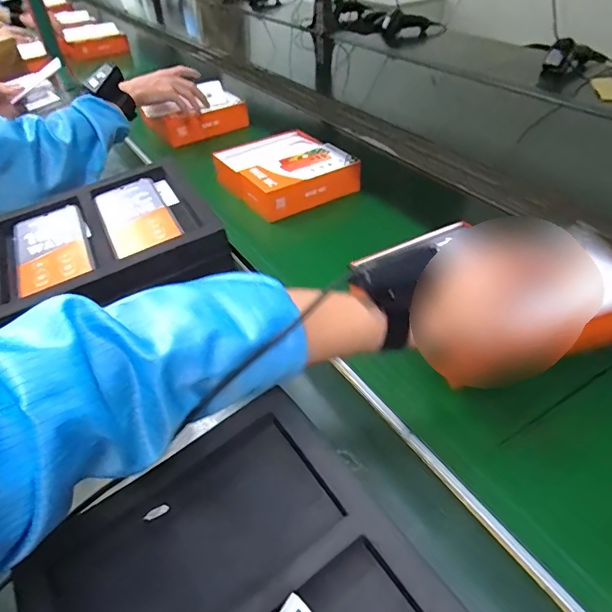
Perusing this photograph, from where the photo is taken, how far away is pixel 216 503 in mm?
339

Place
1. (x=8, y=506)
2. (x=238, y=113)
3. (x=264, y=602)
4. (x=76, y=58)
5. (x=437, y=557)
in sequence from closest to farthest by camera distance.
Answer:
(x=8, y=506) < (x=264, y=602) < (x=437, y=557) < (x=238, y=113) < (x=76, y=58)

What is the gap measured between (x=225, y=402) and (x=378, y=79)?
1967 millimetres

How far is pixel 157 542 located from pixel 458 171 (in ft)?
2.73

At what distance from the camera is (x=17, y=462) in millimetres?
230

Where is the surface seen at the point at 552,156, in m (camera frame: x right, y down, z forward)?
(0.703, -0.427, 1.310)

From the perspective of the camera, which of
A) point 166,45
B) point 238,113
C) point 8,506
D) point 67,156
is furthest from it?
point 166,45

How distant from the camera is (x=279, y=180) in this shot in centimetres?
74.1

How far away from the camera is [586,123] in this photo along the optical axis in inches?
48.44

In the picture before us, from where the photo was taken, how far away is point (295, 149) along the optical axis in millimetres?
850

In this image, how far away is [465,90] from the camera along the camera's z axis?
1430 mm

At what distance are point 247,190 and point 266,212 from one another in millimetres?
61

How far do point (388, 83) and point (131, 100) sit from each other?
1464 millimetres

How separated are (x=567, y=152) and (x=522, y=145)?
0.13m

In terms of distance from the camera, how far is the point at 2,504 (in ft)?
0.73

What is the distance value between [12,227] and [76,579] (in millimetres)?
449

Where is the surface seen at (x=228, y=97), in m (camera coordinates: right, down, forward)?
(-0.175, -0.473, 1.041)

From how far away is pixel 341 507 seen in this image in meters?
0.31

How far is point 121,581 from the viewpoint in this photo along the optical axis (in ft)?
1.00

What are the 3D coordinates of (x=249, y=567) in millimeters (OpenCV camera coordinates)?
(-37, 171, 300)

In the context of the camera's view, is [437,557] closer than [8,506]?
No

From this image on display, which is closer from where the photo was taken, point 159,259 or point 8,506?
point 8,506

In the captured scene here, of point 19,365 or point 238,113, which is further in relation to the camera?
point 238,113
